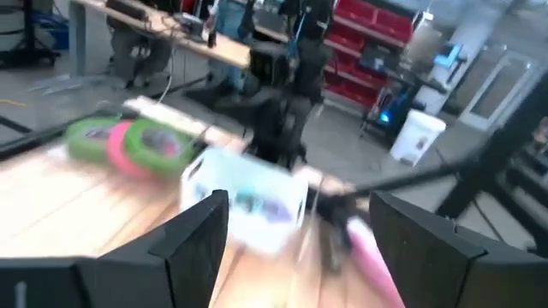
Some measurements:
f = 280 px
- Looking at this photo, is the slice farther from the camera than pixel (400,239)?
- No slice in this image.
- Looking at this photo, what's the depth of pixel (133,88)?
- 2.77 metres.
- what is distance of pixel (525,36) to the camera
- 3.62 metres.
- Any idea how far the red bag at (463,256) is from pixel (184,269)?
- Not found.
